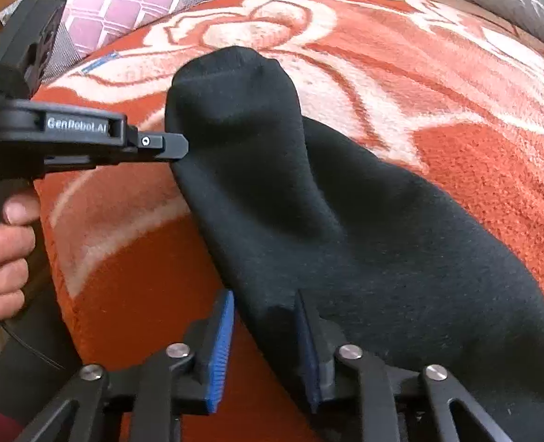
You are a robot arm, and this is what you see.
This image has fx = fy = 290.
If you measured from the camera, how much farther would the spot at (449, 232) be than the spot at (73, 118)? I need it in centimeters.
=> Around 3.3 cm, I think.
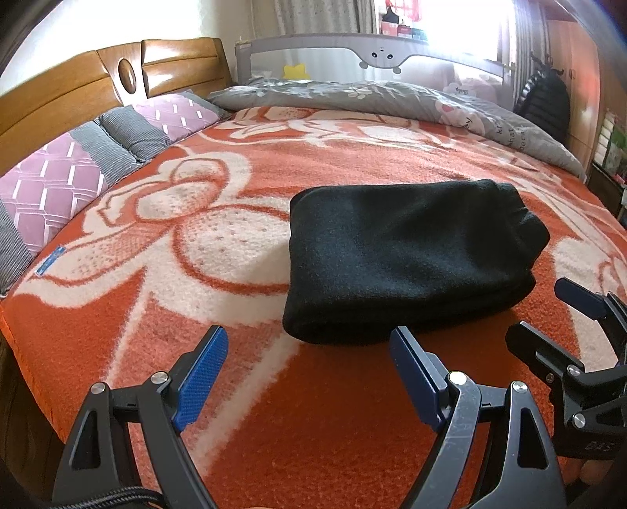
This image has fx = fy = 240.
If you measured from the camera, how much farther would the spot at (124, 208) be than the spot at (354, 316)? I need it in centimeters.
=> Around 24.2 cm, I think.
